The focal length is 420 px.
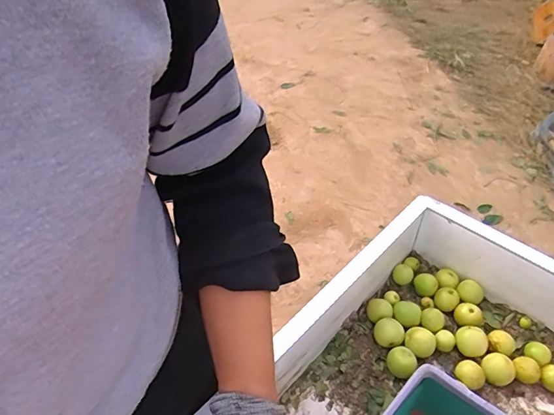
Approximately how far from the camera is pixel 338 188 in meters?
1.66

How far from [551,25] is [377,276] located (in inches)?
95.67

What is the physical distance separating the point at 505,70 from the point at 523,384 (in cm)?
221.5

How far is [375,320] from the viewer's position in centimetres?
54.7

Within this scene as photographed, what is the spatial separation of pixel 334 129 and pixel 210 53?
1.71 m

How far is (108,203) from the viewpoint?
18.0 cm

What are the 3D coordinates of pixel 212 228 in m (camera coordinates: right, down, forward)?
(-0.050, 0.017, 0.326)

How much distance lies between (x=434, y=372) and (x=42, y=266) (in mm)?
388

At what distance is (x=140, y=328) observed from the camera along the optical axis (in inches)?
11.39

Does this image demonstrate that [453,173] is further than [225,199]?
Yes

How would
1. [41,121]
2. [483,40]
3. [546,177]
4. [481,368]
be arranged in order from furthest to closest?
1. [483,40]
2. [546,177]
3. [481,368]
4. [41,121]

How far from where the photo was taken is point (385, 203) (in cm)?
161.9

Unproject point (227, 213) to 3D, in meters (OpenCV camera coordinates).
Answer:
(-0.038, 0.005, 0.324)

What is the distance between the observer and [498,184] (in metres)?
1.69

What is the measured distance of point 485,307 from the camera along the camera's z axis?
0.56 meters

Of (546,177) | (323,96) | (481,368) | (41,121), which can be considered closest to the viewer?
(41,121)

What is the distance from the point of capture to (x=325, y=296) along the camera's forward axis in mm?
491

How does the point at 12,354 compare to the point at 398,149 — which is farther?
the point at 398,149

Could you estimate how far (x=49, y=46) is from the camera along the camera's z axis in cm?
15.8

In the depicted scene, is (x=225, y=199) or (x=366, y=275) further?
(x=366, y=275)

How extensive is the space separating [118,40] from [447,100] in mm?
2172

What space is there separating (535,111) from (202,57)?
2116 mm

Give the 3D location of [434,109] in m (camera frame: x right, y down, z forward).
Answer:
(0.741, -0.464, 1.971)
